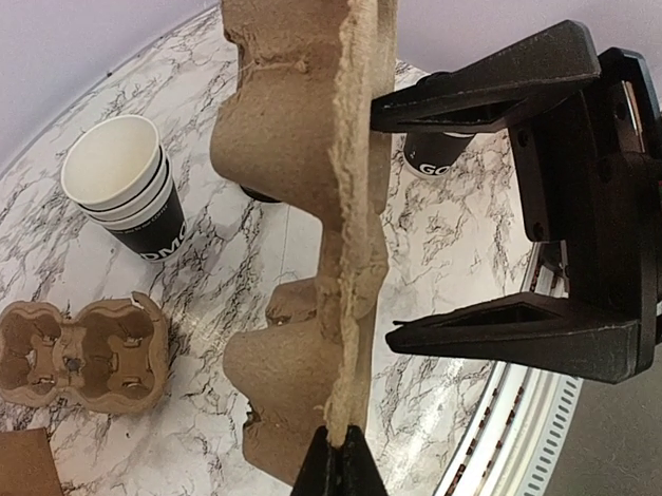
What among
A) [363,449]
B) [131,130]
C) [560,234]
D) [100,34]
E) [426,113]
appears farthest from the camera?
[100,34]

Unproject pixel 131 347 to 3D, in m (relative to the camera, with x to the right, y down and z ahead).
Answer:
(-0.197, 0.097, 0.304)

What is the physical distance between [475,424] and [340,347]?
31.1 cm

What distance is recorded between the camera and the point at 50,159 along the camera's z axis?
15.75 inches

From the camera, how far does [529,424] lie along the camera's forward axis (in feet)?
1.013

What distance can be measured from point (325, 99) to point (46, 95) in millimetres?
623

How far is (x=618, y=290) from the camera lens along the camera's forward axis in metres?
0.087

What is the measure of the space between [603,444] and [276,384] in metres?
0.444

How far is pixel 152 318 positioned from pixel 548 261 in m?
0.446

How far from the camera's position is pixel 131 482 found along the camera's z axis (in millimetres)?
250

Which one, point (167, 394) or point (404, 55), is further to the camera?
point (404, 55)

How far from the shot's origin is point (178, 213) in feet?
1.058

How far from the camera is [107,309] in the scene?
0.927 feet

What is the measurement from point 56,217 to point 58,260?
0.064 m

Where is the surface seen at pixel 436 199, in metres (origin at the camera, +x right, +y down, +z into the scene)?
(0.128, -0.059, 0.419)

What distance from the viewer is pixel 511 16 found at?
0.432 metres

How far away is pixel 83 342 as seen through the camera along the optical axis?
268 millimetres

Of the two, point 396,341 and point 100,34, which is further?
point 100,34

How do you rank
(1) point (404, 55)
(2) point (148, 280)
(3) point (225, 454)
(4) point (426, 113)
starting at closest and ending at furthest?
(4) point (426, 113)
(3) point (225, 454)
(2) point (148, 280)
(1) point (404, 55)

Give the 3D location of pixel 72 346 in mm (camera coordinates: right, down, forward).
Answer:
(-240, 90, 262)

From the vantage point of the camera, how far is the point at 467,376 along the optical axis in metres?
0.328

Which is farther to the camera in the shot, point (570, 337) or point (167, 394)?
point (167, 394)

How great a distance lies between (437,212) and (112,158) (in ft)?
1.140
